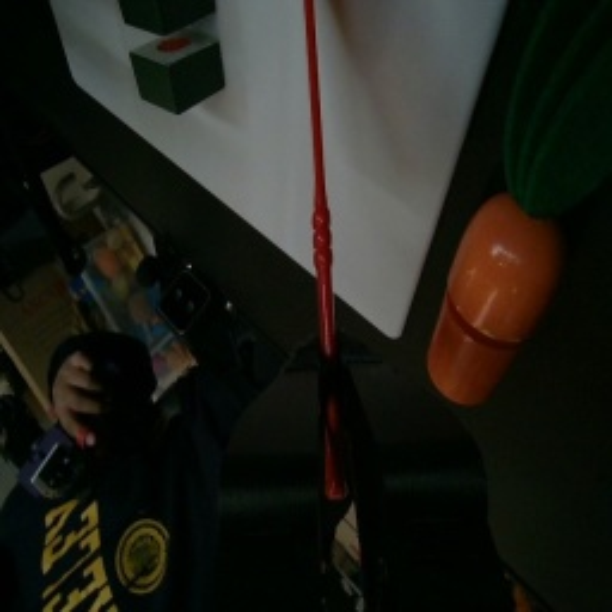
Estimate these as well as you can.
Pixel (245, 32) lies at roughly 19 cm from the camera.
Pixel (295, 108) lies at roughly 20 cm from the camera.
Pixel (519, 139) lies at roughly 13 cm from the camera.
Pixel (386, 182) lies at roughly 18 cm from the camera.
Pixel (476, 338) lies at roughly 15 cm from the camera.
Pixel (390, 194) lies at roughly 18 cm from the camera.
